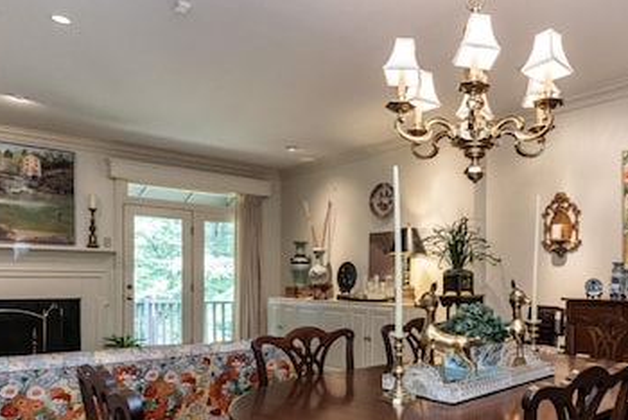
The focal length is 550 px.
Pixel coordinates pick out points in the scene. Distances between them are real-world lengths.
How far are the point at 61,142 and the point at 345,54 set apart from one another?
386 cm

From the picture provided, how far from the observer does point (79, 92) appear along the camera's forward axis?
4859 millimetres

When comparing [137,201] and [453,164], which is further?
[137,201]

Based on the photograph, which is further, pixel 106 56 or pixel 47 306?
pixel 47 306

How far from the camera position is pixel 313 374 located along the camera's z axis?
246cm

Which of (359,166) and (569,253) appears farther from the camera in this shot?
(359,166)

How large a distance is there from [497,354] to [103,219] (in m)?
5.44

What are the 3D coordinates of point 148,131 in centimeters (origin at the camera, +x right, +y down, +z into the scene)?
(-162, -76, 602)

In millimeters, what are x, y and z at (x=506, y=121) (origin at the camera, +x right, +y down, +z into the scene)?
(831, -381, 2272)

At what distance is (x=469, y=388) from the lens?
180cm

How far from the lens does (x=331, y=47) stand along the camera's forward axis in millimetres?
3614

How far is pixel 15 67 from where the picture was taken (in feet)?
14.3

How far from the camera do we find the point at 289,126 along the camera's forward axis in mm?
5530

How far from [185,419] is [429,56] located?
2755 mm

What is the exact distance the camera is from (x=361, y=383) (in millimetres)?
2166

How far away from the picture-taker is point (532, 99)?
2.22m

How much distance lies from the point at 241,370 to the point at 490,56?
249 centimetres

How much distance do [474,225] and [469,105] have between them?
280 centimetres

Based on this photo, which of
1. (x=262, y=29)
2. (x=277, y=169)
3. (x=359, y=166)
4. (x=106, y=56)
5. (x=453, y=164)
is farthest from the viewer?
(x=277, y=169)

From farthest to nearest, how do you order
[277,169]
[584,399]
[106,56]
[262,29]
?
[277,169], [106,56], [262,29], [584,399]

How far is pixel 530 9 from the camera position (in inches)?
114

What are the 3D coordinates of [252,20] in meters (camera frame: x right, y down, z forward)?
(-0.32, -1.06, 3.32)

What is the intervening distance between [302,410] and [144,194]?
18.2ft
